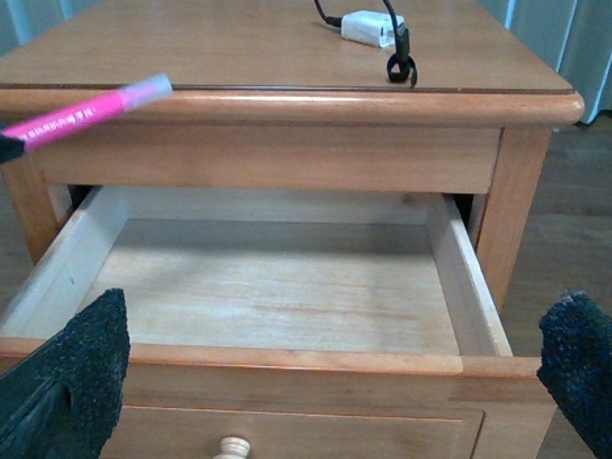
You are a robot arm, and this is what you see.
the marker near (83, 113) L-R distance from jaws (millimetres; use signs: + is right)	-107
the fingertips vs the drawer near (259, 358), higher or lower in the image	higher
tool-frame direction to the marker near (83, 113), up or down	down
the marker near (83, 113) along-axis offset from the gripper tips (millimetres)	158
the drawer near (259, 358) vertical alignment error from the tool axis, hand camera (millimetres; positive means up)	-155
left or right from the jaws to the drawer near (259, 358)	left
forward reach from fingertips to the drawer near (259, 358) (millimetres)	125
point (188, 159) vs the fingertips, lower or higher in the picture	higher
